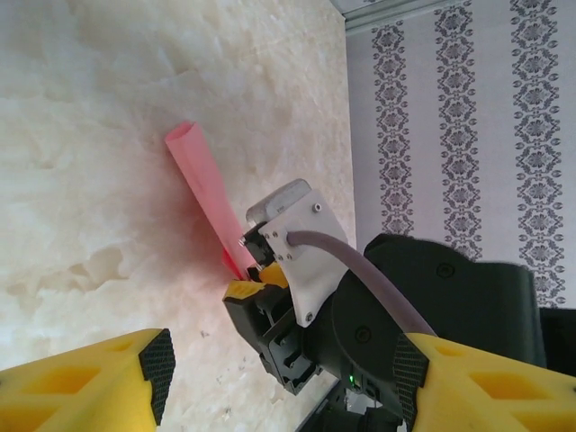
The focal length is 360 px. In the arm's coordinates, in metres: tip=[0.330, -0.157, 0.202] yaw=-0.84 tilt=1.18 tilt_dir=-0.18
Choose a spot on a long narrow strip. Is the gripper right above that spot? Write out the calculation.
Long narrow strip: pixel (198, 171)
Spot straight below the gripper: left of the image
Gap right in the image ≈ 0.154 m
Gap up in the image ≈ 0.110 m
Image right, in the arm's axes = (cos(yaw), sin(yaw)) = (cos(-0.84), sin(-0.84)) = (0.667, -0.745)
Image up, in the arm's axes = (-sin(yaw), cos(yaw)) = (0.745, 0.667)
Move = gap right × image right + gap up × image up = 0.154 × (0.667, -0.745) + 0.110 × (0.745, 0.667) = (0.185, -0.041) m
New position = tip + move = (0.330, -0.157) + (0.185, -0.041) = (0.515, -0.198) m
Distance to move = √(0.185² + (-0.041)²) = 0.189 m
Lined up (within 0.02 m)? 0.189 ≥ 0.02, so no
